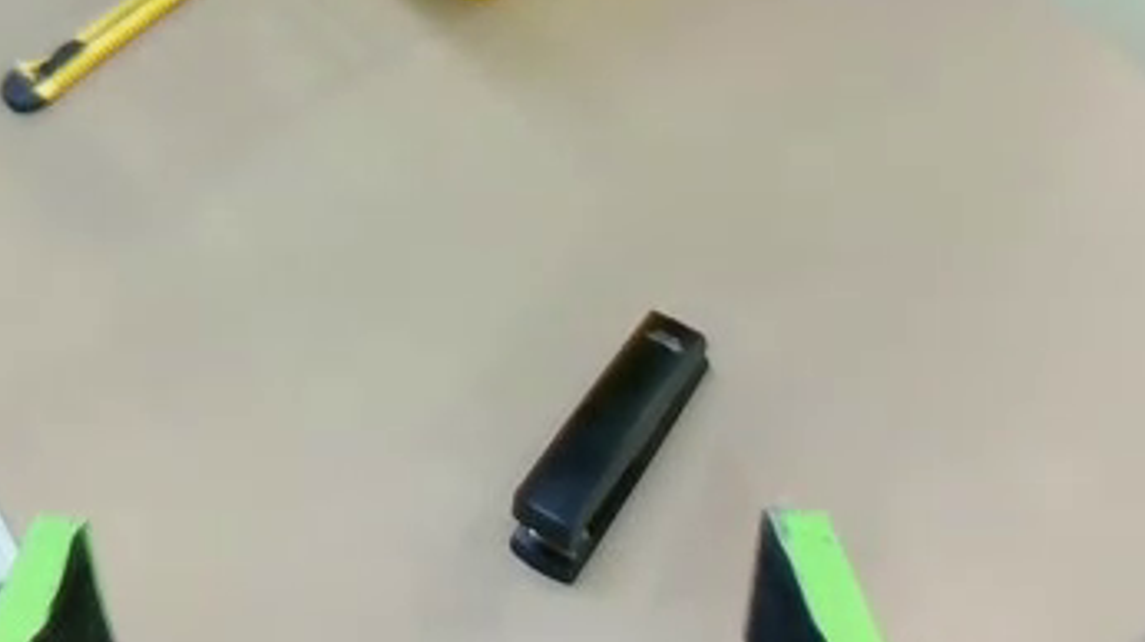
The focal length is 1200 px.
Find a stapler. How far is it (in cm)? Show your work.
Location: (610, 445)
Edges: (527, 565), (680, 325)
Size in the image = √((680 - 527)² + (565 - 325)²) = 285 px
Real size ≈ 12.0 cm
Distance from the camera = focal length · real size / size in the image = 1200 · 12.0 / 285 = 50.5 cm
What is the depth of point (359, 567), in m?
0.503
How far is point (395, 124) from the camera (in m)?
0.632
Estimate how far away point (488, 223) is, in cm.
58.9
